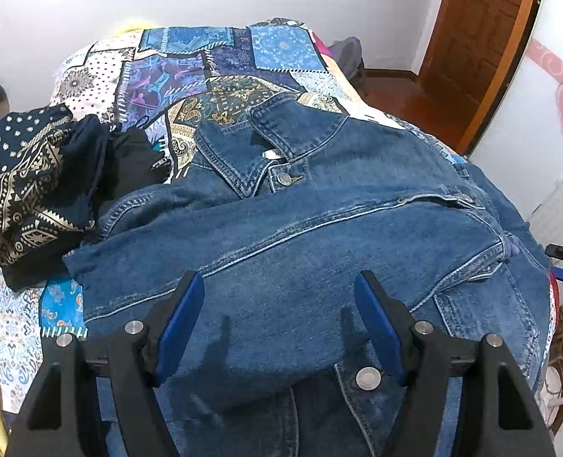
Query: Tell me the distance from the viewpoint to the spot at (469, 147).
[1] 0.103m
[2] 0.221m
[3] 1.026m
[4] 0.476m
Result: [3]
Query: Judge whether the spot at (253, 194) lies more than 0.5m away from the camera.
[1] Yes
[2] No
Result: [2]
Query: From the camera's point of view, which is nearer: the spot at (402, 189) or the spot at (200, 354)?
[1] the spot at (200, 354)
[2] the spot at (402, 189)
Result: [1]
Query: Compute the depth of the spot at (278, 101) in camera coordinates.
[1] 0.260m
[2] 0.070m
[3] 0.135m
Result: [1]
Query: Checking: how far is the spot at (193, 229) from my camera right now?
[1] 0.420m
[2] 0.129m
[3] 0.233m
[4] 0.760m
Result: [3]
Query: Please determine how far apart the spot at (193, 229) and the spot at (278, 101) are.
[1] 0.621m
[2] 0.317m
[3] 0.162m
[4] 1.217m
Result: [3]
